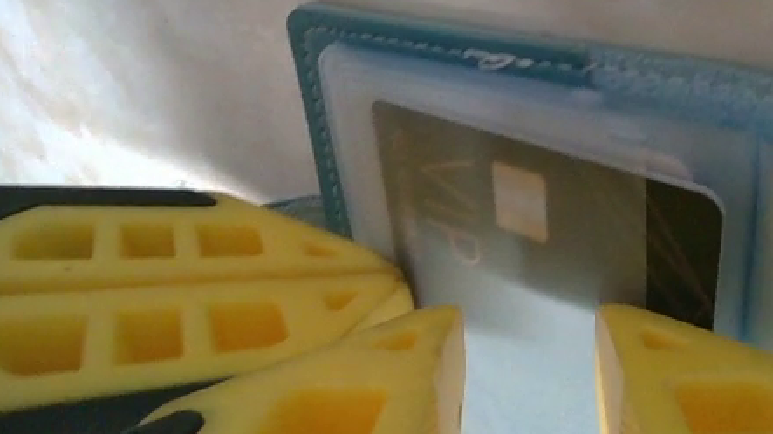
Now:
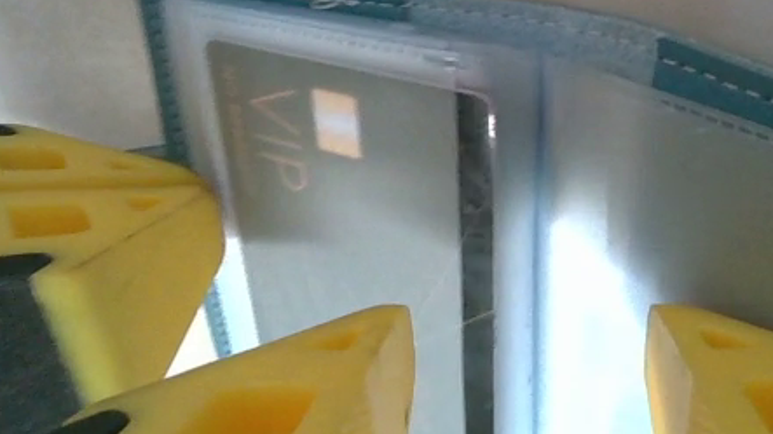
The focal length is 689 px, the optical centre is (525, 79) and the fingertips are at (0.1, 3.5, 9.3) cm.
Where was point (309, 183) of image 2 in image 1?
[484, 259]
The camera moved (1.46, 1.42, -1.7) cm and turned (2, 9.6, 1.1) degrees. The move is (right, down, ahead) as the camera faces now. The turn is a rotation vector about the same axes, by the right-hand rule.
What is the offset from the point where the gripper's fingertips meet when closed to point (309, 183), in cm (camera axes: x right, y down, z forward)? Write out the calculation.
Match in image 1: (484, 259)
Lens distortion: small
Without the rotation = (484, 259) rotated by (-2, -9.6, -1.1) degrees = (369, 292)
Disparity in y = 292 - 183 = 109 px
Pixels from centre = 292 - 79 = 213 px
Depth = (focal length * move down - pixels from centre * move ahead) / disparity = (689 * 1.42 - 213 * (-1.7)) / 109 = (978.38 - (-362.1)) / 109 = 1340.48 / 109 = 12.3 cm
Right of the camera = (x - centre x) * depth / focal length = (309 - 525) * 12.3 / 689 = -3.9 cm
Down from the camera = (y - centre y) * depth / focal length = (183 - 79) * 12.3 / 689 = 1.9 cm
From the fingertips = (right, down, depth) - fingertips = (-3.9, 1.9, 12.3) - (0.1, 3.5, 9.3) = (-4.0, -1.6, 3.0) cm
Is that point where the fingertips would close? no
